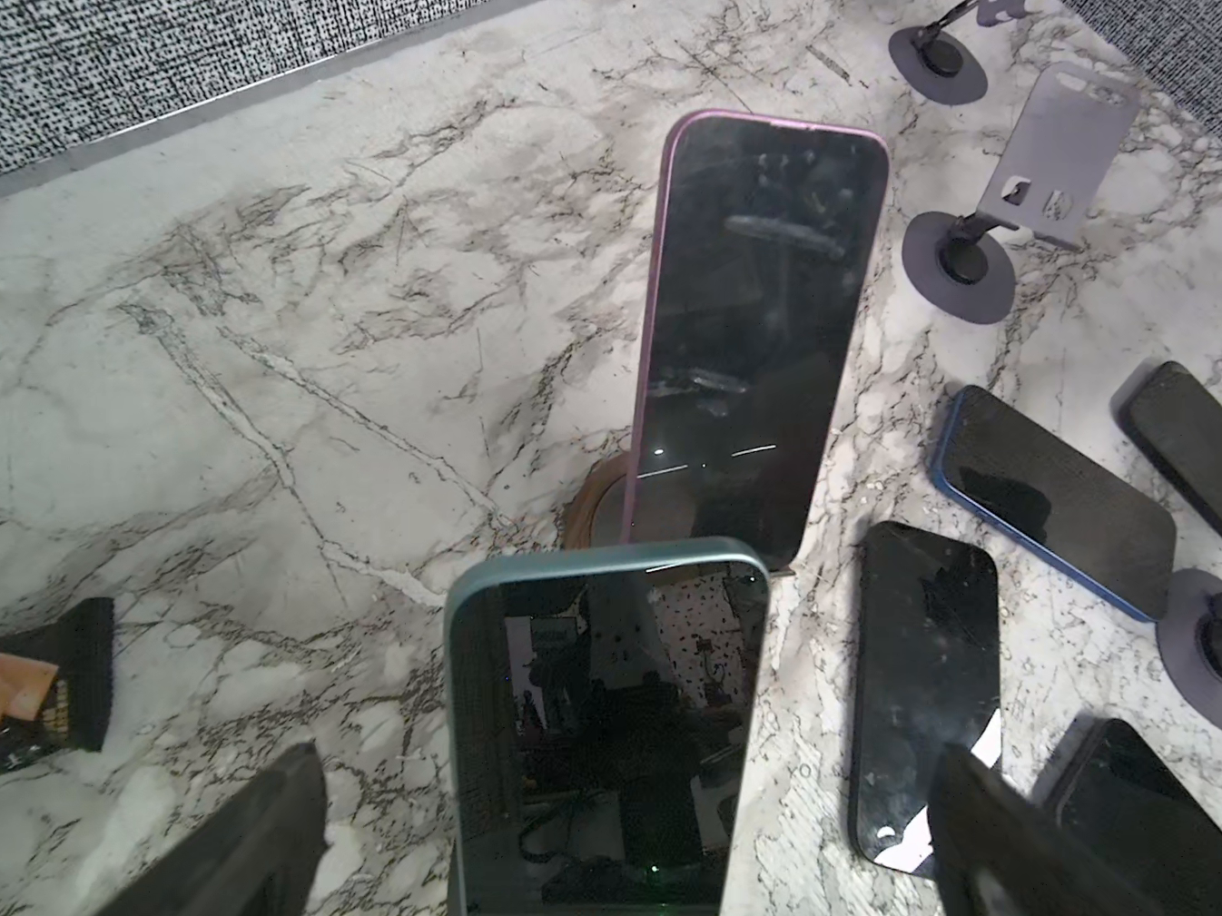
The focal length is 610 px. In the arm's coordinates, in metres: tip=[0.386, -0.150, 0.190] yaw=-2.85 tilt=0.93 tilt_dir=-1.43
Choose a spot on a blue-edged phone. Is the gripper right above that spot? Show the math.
Blue-edged phone: at (606, 645)
Where the gripper would land: (579, 759)
Error right in the picture ≈ 0.003 m
Error up in the picture ≈ 0.020 m
Picture right, in the arm's axes = (cos(yaw), sin(yaw)) = (cos(-2.85), sin(-2.85)) = (-0.958, -0.287)
Picture up, in the arm's axes = (-sin(yaw), cos(yaw)) = (0.287, -0.958)
Move = error right * picture right + error up * picture up = 0.003 * (-0.958, -0.287) + 0.020 * (0.287, -0.958) = (0.003, -0.020) m
New position = tip + move = (0.386, -0.150) + (0.003, -0.020) = (0.389, -0.170) m
Length of the move = sqrt(0.003^2 + (-0.020)^2) = 0.02022 m
Lined up (within 0.02 m)? 0.02022 >= 0.02, so no
